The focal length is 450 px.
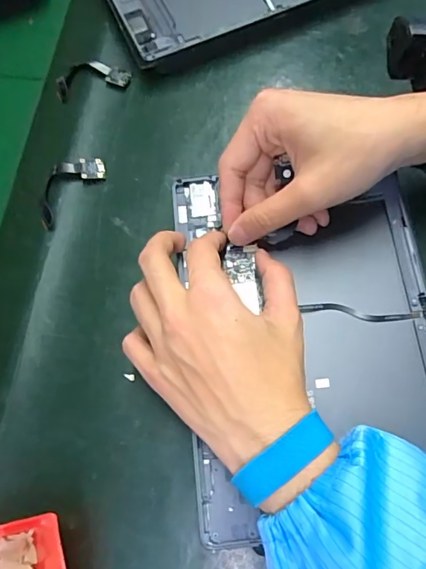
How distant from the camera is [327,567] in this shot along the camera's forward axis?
19.0 centimetres

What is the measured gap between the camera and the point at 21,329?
0.343 metres

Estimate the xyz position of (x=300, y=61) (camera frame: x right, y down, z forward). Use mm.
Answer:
(79, -196, 422)

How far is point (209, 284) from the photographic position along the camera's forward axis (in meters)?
0.249

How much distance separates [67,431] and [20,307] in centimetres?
10.2

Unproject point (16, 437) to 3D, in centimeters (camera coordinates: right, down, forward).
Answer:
(-13.8, 10.9, 31.6)

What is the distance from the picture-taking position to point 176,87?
0.430 m

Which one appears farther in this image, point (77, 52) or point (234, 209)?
point (77, 52)

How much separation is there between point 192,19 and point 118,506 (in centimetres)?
40.7

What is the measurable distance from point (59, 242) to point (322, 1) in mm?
316

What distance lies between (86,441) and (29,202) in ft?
0.667

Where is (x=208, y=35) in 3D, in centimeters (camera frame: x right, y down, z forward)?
(-0.3, -21.4, 41.9)

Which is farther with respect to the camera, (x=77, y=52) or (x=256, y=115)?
(x=77, y=52)

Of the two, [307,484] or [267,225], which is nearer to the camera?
[307,484]

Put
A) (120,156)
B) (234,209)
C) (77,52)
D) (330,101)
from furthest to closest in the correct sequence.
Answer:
(77,52) > (120,156) > (234,209) > (330,101)

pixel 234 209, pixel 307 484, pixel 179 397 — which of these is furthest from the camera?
pixel 234 209

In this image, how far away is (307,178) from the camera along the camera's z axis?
0.283 meters

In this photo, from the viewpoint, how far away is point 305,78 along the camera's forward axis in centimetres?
42.1

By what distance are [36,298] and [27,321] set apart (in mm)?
19

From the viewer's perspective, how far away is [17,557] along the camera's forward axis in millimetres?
279

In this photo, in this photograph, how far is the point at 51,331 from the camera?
34.1cm

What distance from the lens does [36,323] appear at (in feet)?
1.129

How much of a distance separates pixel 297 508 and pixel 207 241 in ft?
0.533
